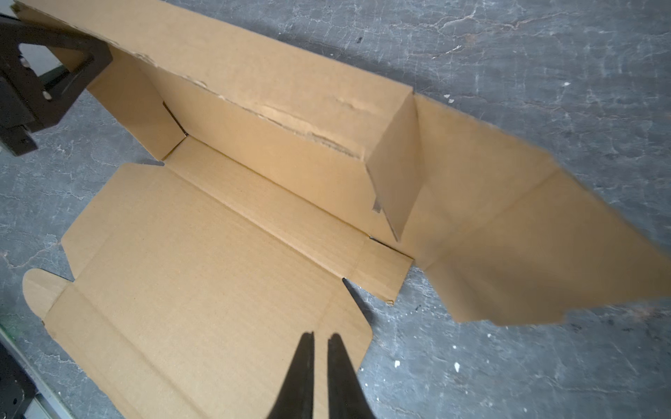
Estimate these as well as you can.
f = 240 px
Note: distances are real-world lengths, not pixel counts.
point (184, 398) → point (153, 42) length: 29.4 centimeters.
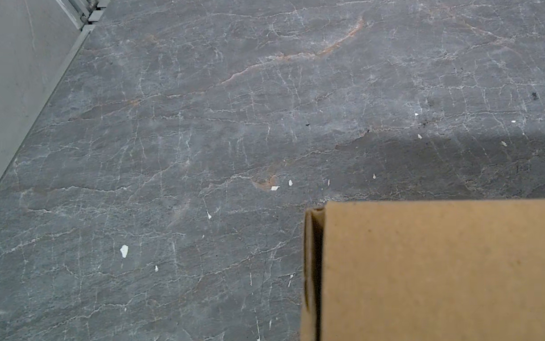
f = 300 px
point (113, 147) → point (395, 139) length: 27.2 centimeters.
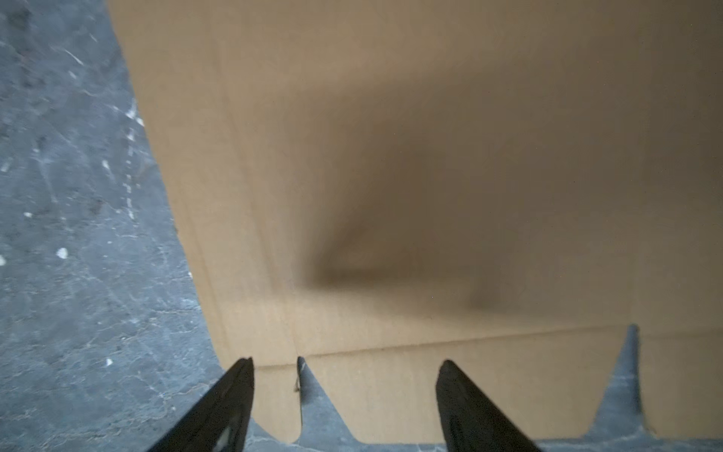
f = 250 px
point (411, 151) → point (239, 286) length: 11.0 centimeters.
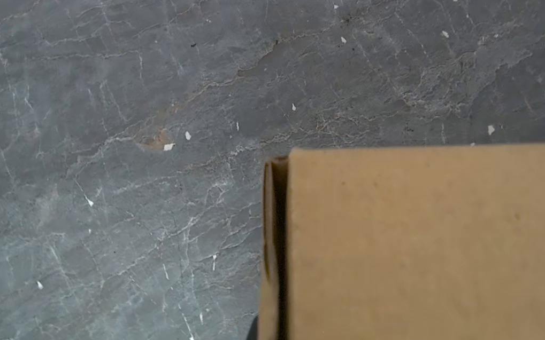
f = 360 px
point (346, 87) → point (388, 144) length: 4.6 centimeters.
